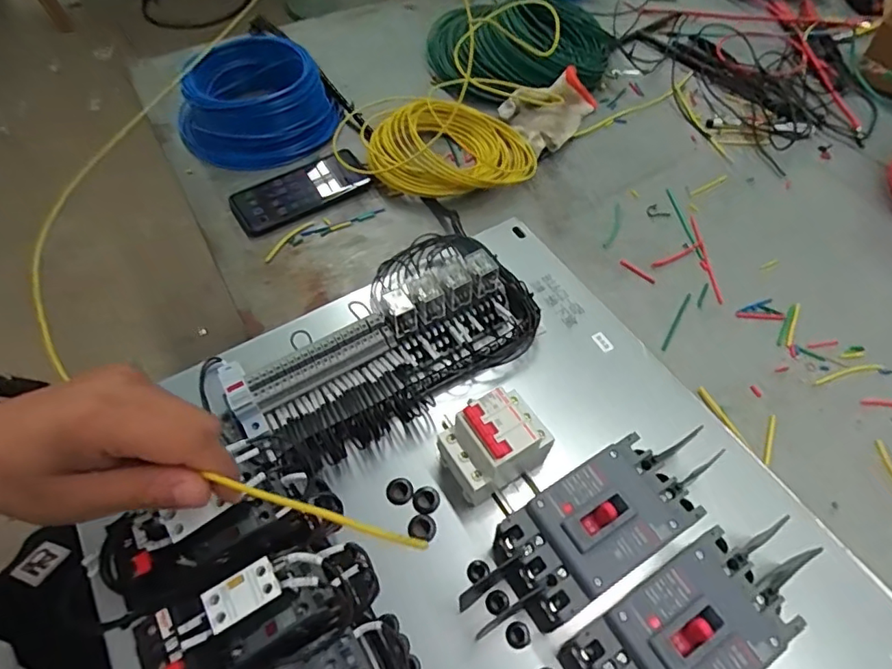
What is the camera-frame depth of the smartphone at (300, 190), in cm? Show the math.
Edge pixels: (242, 228), (368, 175)
True size across the line of sight ≈ 16.4 cm
Size in pixels = sqrt((368 - 242)^2 + (228 - 175)^2) = 137 px
Focal length ≈ 540 px
Distance = focal length * true size / size in pixels = 540 * 16.4 / 137 = 64.6 cm
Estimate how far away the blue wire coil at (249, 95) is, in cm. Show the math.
Edge pixels: (178, 112), (339, 113)
True size across the line of sight ≈ 21.4 cm
Size in pixels = sqrt((339 - 178)^2 + (113 - 112)^2) = 161 px
Distance = focal length * true size / size in pixels = 540 * 21.4 / 161 = 71.8 cm
